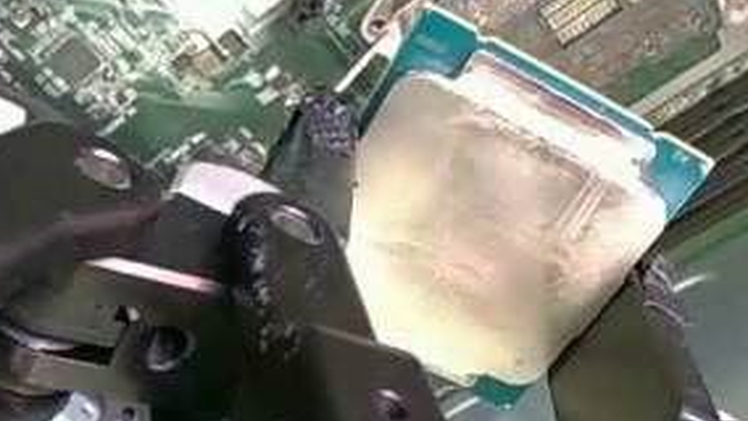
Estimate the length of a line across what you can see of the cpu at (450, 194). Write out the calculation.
True size ≈ 4.2 cm
Edges: (357, 142), (616, 289)
Apparent size = √((616 − 357)² + (289 − 142)²) = 298 px
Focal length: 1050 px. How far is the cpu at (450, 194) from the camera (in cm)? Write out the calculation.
Distance = focal length × true size / apparent size = 1050 × 4.2 / 298 = 14.8 cm
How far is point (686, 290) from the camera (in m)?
0.324
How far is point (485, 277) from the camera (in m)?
0.148
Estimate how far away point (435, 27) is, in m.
0.132
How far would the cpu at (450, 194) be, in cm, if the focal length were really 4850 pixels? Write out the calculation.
Distance = focal length × true size / apparent size = 4850 × 4.2 / 298 = 68.4 cm
